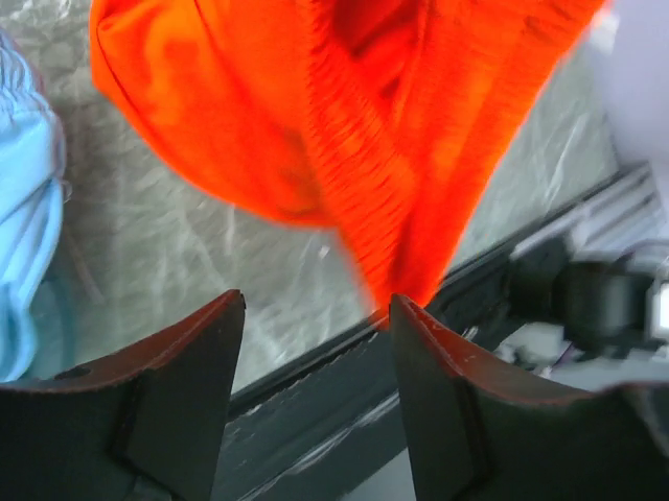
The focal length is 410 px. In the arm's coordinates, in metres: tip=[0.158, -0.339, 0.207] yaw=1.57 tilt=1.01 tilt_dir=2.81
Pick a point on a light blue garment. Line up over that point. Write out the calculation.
Light blue garment: at (31, 130)
Going straight down, the gripper lands at: (214, 285)
Gap right in the image ≈ -0.106 m
Gap up in the image ≈ 0.077 m
Image right, in the arm's axes = (cos(yaw), sin(yaw)) = (cos(1.57), sin(1.57)) = (0.001, 1.000)
Image up, in the arm's axes = (-sin(yaw), cos(yaw)) = (-1.000, 0.001)
Move = gap right * image right + gap up * image up = -0.106 * (0.001, 1.000) + 0.077 * (-1.000, 0.001) = (-0.077, -0.106) m
Target = tip + move = (0.158, -0.339) + (-0.077, -0.106) = (0.081, -0.445) m
Length of the move = sqrt((-0.077)^2 + (-0.106)^2) = 0.131 m
Lined up already (within 0.02 m)? 0.131 >= 0.02, so no
